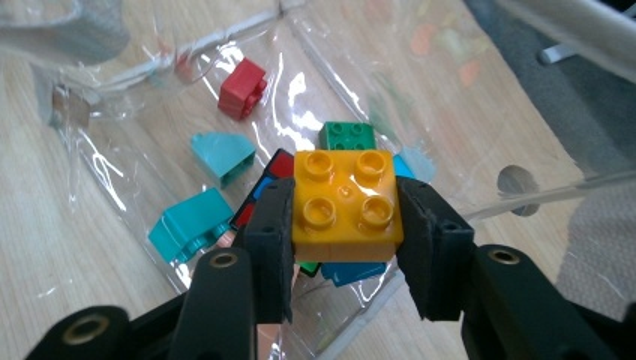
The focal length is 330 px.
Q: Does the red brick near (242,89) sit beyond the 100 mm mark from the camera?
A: yes
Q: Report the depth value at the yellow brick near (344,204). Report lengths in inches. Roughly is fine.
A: approximately 3 in
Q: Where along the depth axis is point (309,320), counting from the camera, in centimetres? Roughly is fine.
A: approximately 23 cm
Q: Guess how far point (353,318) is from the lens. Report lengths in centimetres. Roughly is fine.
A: approximately 23 cm
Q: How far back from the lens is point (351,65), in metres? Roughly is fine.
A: approximately 0.29 m
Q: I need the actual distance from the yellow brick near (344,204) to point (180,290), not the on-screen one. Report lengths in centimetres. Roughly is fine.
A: approximately 17 cm
